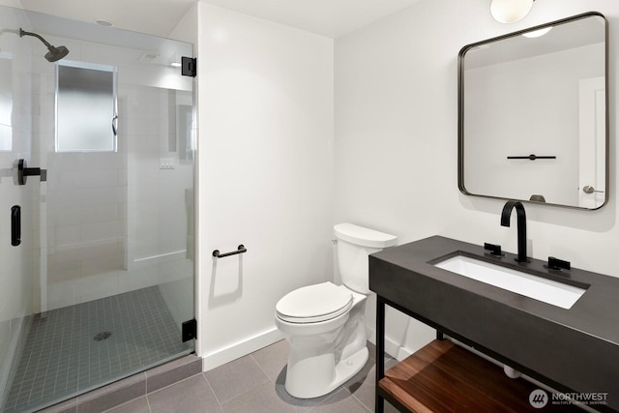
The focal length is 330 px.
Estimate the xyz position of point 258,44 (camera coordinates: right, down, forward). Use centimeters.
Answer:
(-33, -106, 217)

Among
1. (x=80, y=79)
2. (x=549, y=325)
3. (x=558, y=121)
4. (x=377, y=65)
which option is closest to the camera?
(x=549, y=325)

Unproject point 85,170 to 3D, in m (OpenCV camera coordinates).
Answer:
(-1.27, -0.20, 1.87)

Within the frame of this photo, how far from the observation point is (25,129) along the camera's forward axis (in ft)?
5.74

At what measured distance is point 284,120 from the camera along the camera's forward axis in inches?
92.6

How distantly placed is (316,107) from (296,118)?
0.68ft

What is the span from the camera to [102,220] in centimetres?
195

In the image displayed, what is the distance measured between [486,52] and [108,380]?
2664 mm

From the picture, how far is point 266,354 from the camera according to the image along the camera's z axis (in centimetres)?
227

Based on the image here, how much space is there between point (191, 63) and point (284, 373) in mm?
1981

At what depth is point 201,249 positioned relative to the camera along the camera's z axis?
2.04 metres

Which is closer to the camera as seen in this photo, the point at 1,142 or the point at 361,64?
the point at 1,142

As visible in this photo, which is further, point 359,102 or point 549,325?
point 359,102

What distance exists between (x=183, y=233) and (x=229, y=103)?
0.89 metres

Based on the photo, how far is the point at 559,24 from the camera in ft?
4.57

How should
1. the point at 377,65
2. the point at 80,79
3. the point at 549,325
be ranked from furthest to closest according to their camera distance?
the point at 377,65, the point at 80,79, the point at 549,325

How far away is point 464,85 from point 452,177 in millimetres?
485

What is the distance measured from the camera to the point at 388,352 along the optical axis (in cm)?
223

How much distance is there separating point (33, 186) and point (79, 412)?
122 centimetres

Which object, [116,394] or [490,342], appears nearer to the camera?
[490,342]

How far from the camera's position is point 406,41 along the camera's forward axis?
201 centimetres

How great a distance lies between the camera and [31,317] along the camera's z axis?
195cm

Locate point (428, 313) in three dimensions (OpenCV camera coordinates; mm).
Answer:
(468, 421, 1292)
